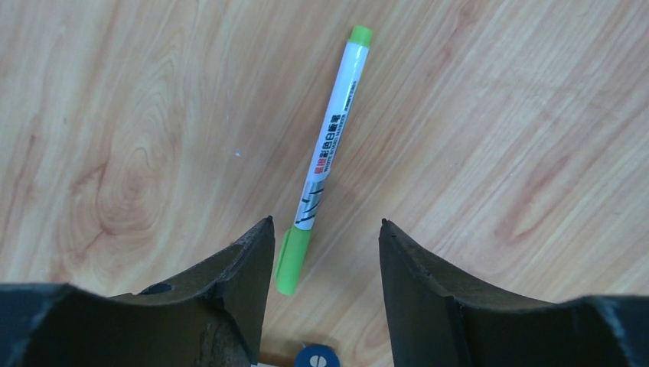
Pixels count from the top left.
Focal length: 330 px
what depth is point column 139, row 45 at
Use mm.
163 millimetres
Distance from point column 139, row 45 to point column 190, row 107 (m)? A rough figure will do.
0.04 metres
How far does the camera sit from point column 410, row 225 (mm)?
174 millimetres
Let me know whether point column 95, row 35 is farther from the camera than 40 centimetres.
No
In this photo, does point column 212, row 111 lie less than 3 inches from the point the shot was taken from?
No
